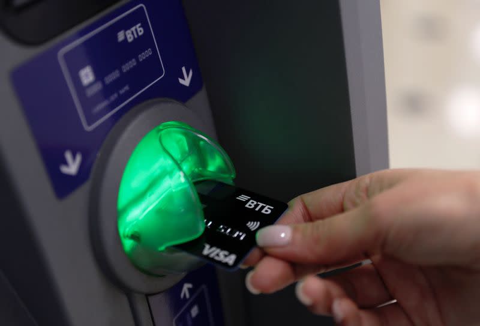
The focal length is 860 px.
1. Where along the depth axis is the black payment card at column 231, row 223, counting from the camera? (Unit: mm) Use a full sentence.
The distance between the lens and the black payment card at column 231, row 223 is 510 mm.
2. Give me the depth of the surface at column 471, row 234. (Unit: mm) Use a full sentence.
The camera is separated from the surface at column 471, row 234 by 524 mm.
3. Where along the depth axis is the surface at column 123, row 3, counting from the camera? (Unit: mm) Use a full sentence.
The camera's distance to the surface at column 123, row 3 comes out to 475 mm.
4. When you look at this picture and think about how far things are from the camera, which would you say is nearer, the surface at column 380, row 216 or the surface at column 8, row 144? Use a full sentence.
Looking at the surface at column 380, row 216 and the surface at column 8, row 144, the camera sits closer to the surface at column 8, row 144.
